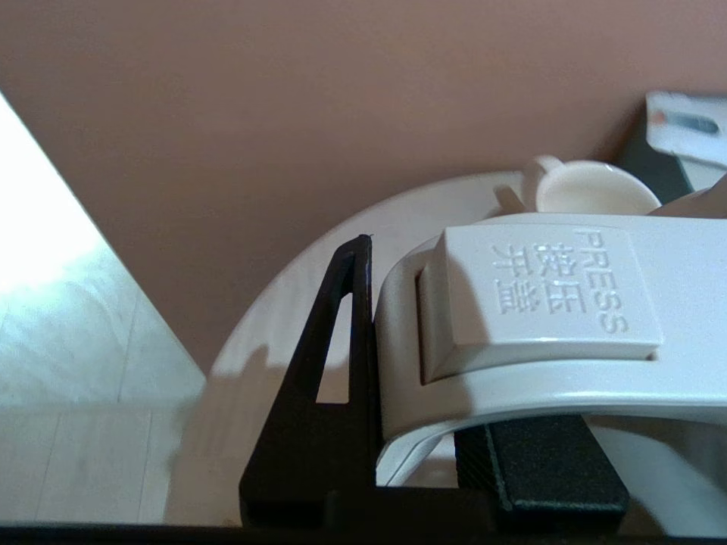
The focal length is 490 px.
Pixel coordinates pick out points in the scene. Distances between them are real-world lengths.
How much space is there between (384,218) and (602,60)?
0.230 meters

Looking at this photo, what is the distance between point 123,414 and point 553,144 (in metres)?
1.095

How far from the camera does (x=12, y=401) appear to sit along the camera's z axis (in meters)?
1.154

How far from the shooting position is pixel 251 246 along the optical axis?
642 millimetres

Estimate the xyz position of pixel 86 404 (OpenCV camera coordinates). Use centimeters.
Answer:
(-64.9, 31.1, 115.7)

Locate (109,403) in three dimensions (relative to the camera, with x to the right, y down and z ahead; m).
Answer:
(-0.598, 0.310, 1.163)

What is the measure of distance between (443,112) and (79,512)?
3.628 feet

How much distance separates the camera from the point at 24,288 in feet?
4.297

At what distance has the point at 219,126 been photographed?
1.563 ft

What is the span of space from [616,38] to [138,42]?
0.385 meters

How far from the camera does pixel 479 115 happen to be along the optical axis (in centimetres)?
46.7

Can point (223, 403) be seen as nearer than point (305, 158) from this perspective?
Yes

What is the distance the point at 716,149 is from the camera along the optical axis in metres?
0.420

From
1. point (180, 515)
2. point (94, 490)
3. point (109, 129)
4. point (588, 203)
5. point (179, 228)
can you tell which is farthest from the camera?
point (94, 490)

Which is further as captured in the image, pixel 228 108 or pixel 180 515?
pixel 228 108

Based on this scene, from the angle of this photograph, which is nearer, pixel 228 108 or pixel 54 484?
pixel 228 108

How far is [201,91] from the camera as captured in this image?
44.1 centimetres

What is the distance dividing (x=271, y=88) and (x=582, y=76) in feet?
0.893

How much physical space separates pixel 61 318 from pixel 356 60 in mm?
1188

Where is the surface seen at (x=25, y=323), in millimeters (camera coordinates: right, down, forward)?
(-860, 131, 1258)

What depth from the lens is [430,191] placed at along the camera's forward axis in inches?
19.64

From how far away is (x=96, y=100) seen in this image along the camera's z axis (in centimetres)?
44.8

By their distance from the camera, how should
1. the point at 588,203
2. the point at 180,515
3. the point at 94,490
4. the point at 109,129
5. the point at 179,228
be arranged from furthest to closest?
the point at 94,490
the point at 179,228
the point at 109,129
the point at 588,203
the point at 180,515
